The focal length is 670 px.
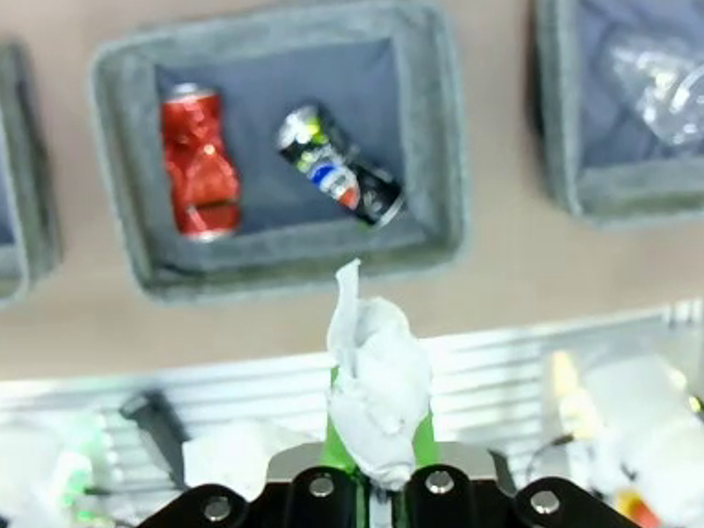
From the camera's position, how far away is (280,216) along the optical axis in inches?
23.79

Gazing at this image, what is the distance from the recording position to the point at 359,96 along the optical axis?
22.43 inches

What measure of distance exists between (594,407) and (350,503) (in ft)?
2.546

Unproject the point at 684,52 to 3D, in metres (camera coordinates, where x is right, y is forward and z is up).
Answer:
(0.320, 0.569, 0.198)

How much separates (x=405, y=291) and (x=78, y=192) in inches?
12.68

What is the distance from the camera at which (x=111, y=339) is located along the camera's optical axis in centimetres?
64.2

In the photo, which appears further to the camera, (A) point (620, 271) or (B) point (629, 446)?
(B) point (629, 446)

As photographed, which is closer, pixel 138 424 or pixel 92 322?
pixel 92 322

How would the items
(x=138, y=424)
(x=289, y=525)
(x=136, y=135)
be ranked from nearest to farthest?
1. (x=289, y=525)
2. (x=136, y=135)
3. (x=138, y=424)

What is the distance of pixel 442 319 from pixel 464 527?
1.853 feet

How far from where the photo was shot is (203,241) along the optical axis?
60.3cm

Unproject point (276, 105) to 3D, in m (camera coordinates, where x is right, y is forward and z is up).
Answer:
(-0.064, 0.568, 0.136)

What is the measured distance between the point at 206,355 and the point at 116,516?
1.243 feet

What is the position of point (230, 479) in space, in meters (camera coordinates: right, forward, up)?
(-0.164, 0.883, -0.295)

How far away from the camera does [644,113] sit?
1.914ft

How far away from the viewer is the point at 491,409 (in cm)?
86.3

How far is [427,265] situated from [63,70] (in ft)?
1.190

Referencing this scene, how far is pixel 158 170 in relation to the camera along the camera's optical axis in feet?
1.882

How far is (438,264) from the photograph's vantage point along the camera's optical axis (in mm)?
551

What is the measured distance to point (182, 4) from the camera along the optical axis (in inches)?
21.09

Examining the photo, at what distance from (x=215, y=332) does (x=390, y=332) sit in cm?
53.5

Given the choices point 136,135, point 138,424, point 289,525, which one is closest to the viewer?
point 289,525

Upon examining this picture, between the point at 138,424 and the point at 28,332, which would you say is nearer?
the point at 28,332
